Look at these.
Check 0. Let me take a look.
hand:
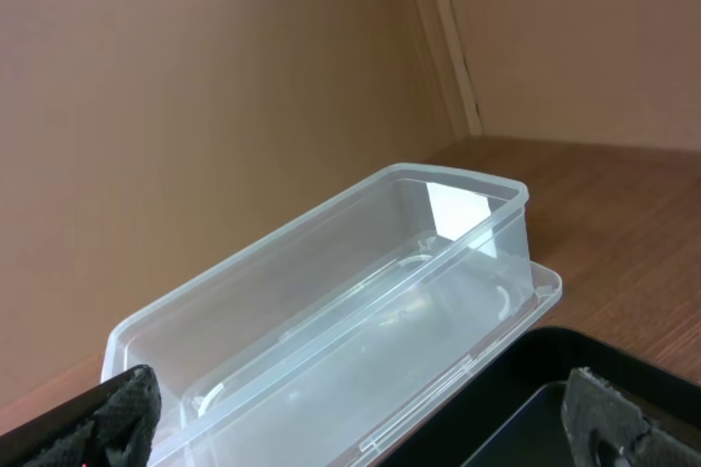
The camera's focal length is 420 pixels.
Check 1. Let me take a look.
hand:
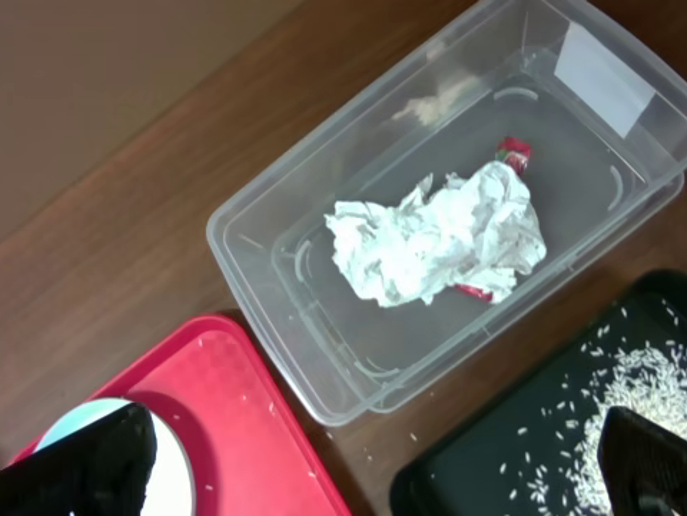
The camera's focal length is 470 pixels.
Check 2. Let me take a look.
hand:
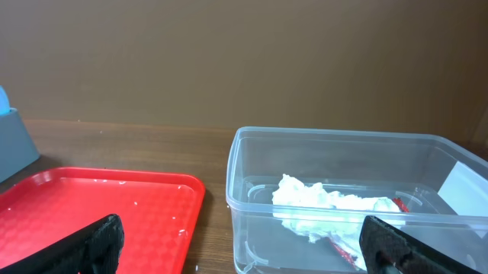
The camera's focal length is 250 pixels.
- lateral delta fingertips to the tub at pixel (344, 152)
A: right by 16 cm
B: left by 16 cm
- A
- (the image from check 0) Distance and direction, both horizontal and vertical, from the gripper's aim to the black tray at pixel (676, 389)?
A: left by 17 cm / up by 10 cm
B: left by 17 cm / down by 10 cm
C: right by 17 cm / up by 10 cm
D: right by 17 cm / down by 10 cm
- D
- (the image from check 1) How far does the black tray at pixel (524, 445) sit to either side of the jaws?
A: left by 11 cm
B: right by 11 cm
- B
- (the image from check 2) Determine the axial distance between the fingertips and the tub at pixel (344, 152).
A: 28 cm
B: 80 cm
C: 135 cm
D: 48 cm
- A
